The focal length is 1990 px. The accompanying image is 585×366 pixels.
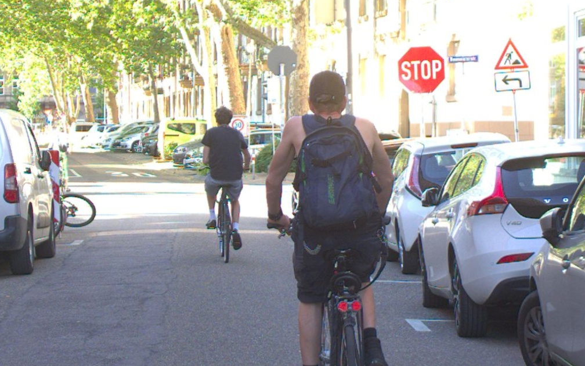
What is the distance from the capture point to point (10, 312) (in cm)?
1655

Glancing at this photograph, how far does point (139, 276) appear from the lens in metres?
20.2

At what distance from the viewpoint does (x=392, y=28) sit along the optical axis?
72454 mm

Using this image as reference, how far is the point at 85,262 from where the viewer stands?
22761mm

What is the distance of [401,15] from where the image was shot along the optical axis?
70353 mm

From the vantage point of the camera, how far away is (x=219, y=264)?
22.1 meters

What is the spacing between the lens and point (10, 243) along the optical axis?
20674mm

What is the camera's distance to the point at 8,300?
17826 millimetres

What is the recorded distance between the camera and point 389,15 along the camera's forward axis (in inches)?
2856
